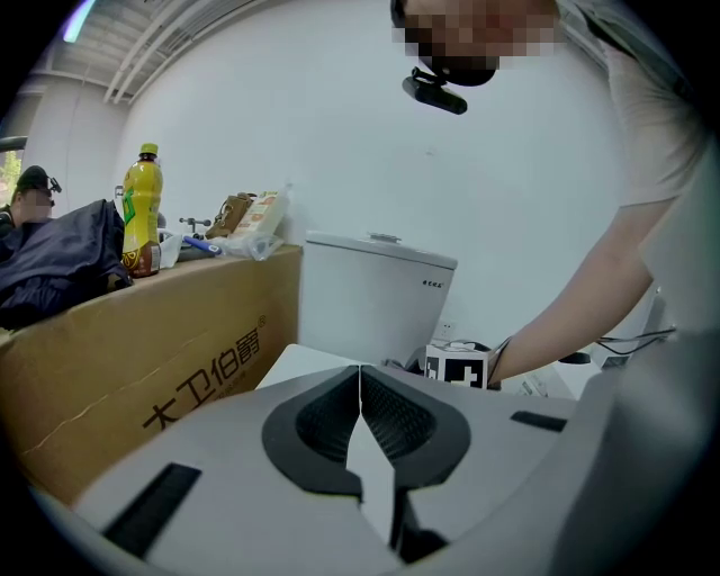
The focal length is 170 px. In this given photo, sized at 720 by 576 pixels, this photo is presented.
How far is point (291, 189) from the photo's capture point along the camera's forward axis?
55.4 cm

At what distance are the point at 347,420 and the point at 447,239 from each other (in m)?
0.590

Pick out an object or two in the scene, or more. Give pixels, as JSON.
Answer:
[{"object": "yellow bottle", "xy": [140, 214]}]

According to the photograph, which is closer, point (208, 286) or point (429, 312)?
point (208, 286)

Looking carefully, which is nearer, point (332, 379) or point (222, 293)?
point (332, 379)

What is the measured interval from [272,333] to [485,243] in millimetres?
785

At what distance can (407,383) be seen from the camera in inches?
3.24

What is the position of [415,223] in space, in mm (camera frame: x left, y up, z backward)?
(-188, 211, -533)

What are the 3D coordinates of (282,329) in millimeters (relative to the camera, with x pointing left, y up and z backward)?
(271, -152, -566)

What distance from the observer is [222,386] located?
0.291m

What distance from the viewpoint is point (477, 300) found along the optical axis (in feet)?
1.854

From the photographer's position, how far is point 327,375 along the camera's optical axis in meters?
0.094

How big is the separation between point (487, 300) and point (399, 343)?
0.425 m

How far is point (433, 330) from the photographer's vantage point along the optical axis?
39.1 centimetres

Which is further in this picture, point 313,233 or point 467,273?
point 467,273

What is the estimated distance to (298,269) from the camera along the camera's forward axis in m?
0.612

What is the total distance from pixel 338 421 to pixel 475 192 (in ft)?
2.276

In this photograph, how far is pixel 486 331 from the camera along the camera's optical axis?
1.929 ft
